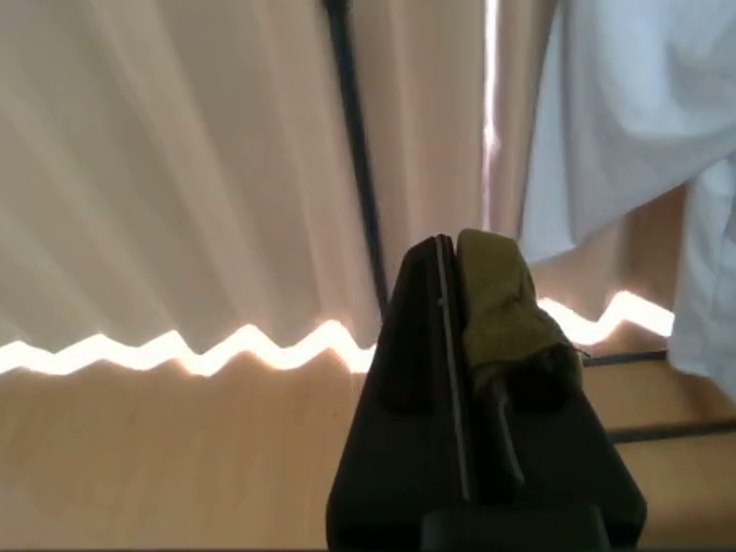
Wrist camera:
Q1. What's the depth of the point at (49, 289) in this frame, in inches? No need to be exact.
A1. Looks like 40 in.

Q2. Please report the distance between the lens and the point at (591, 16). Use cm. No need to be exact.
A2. 54 cm from the camera.

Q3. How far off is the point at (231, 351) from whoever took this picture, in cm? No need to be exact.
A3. 116 cm or so.

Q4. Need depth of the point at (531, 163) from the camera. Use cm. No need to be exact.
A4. Approximately 74 cm.

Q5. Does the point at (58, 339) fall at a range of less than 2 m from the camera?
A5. Yes

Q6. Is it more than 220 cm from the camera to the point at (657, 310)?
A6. No

